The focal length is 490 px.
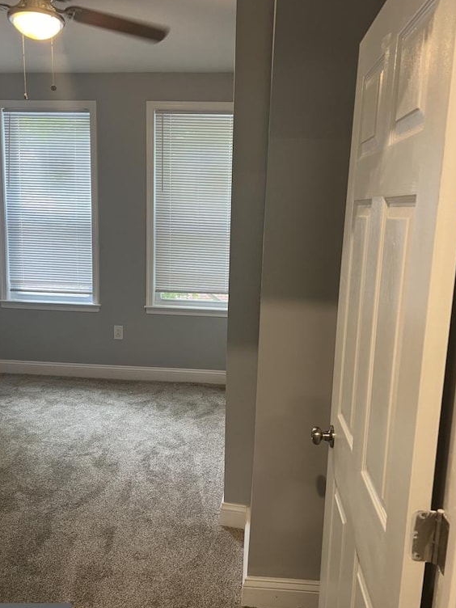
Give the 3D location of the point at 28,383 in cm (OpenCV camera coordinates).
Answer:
(-178, 71, 431)

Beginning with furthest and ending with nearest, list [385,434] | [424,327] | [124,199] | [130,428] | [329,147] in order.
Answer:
[124,199], [130,428], [329,147], [385,434], [424,327]

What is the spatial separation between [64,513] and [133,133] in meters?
2.95

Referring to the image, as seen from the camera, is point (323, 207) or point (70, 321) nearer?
point (323, 207)

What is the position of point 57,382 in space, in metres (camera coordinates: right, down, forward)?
(-1.54, 0.70, 4.37)

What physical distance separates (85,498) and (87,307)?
2.06 meters

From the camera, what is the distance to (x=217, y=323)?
4331 millimetres

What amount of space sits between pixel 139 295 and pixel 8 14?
2464mm

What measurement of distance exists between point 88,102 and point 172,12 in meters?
1.61

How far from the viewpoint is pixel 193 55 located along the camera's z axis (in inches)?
138

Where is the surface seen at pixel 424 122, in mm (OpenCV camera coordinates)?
(305, -282, 756)

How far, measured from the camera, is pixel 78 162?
13.7 ft

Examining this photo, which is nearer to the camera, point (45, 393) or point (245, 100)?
point (245, 100)

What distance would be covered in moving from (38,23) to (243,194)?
130 centimetres

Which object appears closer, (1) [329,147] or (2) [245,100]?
(1) [329,147]

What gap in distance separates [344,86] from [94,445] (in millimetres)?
2676

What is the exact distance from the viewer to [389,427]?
35.7 inches

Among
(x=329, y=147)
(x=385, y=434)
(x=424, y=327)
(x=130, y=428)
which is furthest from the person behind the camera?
(x=130, y=428)

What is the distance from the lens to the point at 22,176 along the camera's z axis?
4244 millimetres

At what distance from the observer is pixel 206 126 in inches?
160

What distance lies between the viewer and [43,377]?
14.7 feet

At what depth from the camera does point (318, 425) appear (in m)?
1.82

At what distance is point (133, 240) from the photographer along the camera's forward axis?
4.24m
